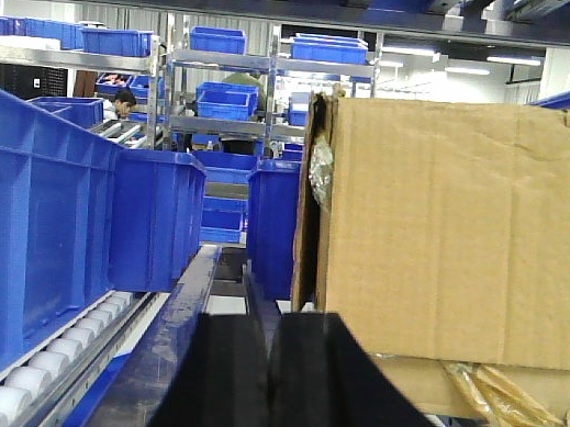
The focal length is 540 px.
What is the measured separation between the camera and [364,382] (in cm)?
8.6

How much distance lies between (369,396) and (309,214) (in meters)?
0.307

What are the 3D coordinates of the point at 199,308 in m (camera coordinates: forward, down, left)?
(0.535, 0.095, 0.084)

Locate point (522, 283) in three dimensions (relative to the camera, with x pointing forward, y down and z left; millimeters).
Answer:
(345, 44, -147)

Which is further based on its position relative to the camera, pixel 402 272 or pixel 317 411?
pixel 402 272

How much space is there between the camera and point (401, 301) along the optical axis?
1.140 ft

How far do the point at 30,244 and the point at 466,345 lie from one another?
0.305 meters

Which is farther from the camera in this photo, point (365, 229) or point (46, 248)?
point (46, 248)

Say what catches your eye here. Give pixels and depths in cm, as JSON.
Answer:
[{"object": "roller track", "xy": [15, 389], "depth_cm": 33.4}, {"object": "cardboard box", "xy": [465, 235], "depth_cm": 34.6}]

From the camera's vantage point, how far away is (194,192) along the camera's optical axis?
2.664ft

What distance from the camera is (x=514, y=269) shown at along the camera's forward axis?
0.345 meters

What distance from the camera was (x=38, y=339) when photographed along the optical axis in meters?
0.409

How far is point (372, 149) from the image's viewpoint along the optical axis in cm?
34.7

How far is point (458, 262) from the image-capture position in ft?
1.135

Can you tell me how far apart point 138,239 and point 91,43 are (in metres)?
1.937

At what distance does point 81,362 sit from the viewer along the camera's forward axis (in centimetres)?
45.0

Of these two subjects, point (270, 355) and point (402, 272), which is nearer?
point (270, 355)

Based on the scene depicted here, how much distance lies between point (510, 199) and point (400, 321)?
0.335 feet
